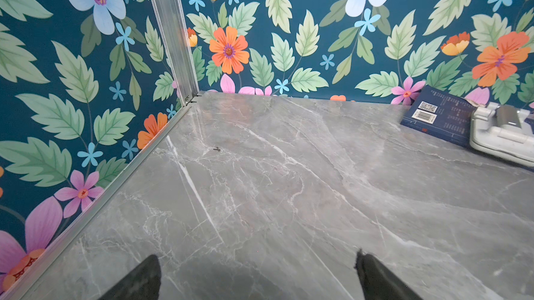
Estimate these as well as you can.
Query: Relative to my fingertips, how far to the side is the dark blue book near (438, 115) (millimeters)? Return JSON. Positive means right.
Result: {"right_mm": 298}
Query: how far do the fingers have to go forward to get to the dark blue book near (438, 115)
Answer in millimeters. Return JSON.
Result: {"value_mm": 258}
